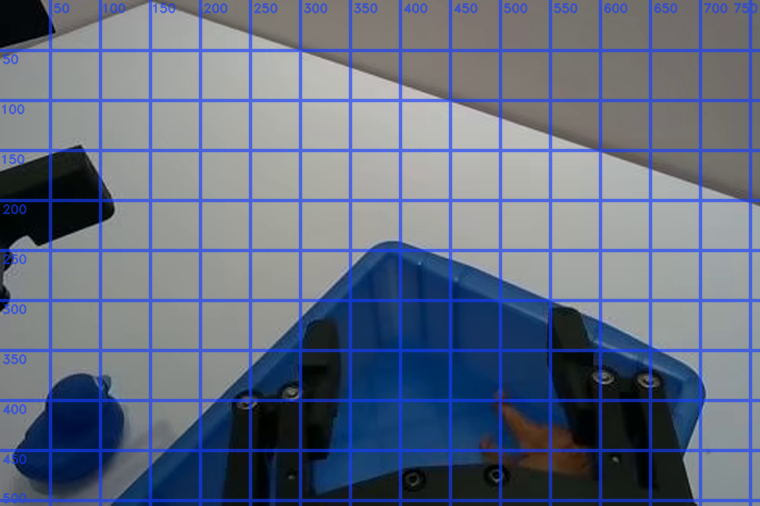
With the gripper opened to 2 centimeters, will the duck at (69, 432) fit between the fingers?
no
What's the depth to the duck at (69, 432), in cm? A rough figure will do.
31
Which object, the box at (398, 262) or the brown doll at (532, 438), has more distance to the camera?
box
